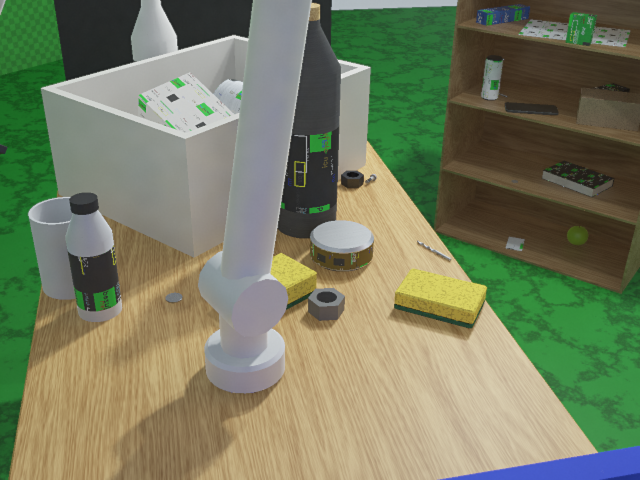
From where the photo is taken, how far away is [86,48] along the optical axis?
5.008ft

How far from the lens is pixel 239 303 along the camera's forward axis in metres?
0.717

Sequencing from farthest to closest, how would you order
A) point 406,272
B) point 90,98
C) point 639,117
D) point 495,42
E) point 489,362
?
point 495,42, point 639,117, point 90,98, point 406,272, point 489,362

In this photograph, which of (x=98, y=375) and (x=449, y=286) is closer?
(x=98, y=375)

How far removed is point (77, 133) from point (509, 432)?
2.340 ft

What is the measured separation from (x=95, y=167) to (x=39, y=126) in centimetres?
260.5

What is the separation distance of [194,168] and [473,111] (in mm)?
1811

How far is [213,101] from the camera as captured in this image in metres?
1.114

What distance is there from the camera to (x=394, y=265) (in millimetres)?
1003

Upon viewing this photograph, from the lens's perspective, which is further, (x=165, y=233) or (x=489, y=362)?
(x=165, y=233)

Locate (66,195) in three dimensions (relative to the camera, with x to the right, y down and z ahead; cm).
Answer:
(-38.8, -6.8, 115.7)

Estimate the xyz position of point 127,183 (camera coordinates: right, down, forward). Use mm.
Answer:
(-266, -78, 1042)

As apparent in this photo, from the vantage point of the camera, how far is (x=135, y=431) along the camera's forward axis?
2.383 feet

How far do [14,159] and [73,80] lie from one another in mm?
2205

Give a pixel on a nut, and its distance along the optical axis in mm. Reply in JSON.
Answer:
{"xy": [352, 179], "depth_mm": 1199}

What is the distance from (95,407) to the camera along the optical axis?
75.5cm

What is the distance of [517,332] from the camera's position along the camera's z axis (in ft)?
7.010

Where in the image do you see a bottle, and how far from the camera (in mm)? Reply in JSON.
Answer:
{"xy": [92, 260], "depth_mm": 841}

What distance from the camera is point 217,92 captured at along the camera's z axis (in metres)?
1.207
